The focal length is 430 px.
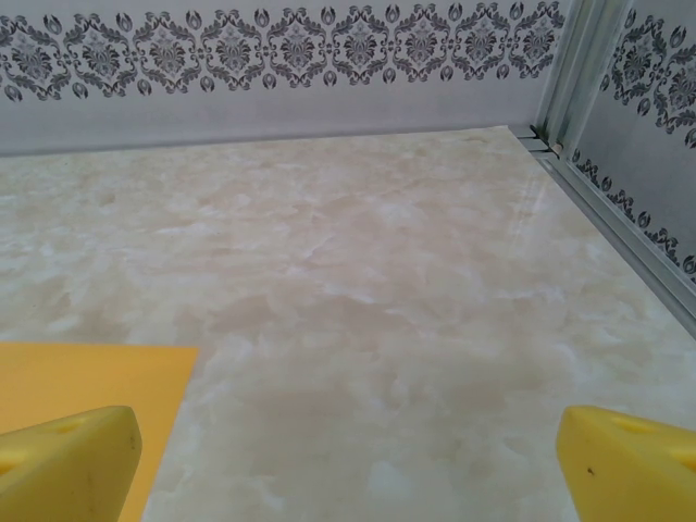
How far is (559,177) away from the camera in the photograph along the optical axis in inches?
15.57

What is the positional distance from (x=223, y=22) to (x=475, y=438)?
371 mm

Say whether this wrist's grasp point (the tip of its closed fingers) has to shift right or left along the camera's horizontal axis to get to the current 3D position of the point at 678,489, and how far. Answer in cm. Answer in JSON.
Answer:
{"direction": "right", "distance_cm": 4.7}

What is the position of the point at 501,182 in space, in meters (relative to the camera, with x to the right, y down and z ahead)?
(0.126, -0.069, 0.351)

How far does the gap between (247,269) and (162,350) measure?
0.07m

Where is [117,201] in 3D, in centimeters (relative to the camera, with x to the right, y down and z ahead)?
(-17.4, -4.8, 32.0)

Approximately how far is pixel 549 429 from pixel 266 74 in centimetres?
36.1

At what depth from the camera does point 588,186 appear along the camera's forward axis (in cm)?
42.0

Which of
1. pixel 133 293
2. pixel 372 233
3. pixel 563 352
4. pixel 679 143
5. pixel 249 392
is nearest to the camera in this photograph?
pixel 249 392

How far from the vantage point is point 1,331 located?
0.760ft

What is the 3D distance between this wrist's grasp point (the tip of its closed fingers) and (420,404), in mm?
124

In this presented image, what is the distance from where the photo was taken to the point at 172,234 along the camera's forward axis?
0.29 m

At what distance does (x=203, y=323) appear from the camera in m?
0.24

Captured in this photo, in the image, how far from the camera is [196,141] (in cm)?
42.3

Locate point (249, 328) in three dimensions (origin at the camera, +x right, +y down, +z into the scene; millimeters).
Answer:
(-55, 35, 238)

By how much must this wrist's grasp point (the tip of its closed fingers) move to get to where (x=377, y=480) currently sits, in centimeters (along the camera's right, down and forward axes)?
(1.2, 5.6, 8.8)

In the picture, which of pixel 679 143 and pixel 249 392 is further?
pixel 679 143

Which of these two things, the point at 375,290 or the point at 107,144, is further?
the point at 107,144

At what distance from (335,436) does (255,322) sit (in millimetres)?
80

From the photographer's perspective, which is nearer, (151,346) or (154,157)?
(151,346)

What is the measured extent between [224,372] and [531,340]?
0.17 meters

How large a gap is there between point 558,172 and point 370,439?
323 mm

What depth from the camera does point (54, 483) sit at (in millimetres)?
68

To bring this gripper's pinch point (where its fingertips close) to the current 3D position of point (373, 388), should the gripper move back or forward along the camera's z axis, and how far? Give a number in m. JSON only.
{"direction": "forward", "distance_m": 0.120}

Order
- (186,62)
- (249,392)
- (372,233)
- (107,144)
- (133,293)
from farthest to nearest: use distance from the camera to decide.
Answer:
(107,144) → (186,62) → (372,233) → (133,293) → (249,392)

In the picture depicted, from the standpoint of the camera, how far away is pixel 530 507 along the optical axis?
17.5 cm

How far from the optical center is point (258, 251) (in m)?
0.28
